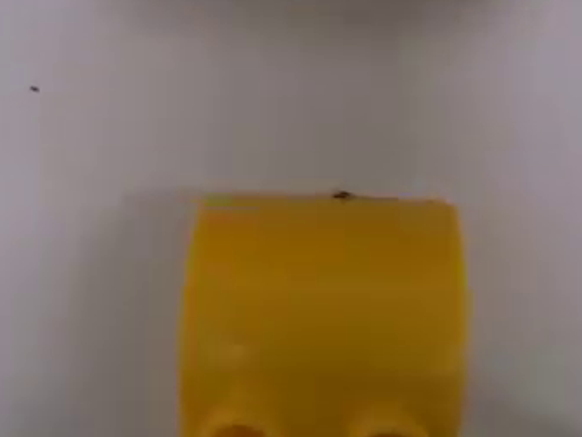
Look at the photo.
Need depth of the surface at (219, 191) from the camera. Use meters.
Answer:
0.092
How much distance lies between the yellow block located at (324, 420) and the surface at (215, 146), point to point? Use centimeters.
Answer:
3.8
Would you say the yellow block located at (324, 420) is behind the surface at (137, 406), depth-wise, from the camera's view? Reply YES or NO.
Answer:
NO
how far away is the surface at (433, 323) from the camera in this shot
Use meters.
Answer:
0.072
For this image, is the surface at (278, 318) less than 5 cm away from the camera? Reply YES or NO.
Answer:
NO
